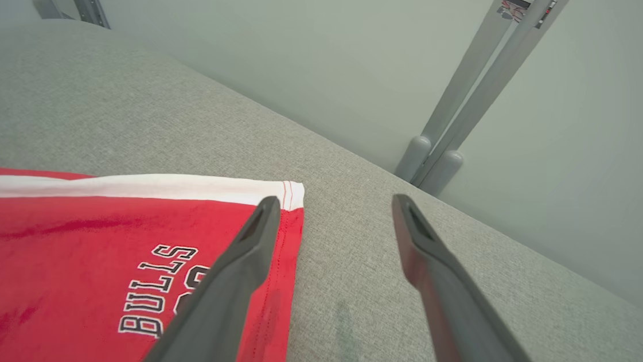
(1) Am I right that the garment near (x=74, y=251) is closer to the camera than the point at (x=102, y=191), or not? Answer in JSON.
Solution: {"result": true}
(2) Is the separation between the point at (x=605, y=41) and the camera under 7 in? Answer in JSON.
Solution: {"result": false}
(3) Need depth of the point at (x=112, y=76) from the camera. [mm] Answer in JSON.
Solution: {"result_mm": 316}
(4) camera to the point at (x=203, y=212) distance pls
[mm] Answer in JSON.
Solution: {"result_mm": 216}
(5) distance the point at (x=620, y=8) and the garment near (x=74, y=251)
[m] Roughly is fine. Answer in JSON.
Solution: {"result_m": 0.58}
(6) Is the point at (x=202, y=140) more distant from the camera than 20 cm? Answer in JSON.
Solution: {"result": true}
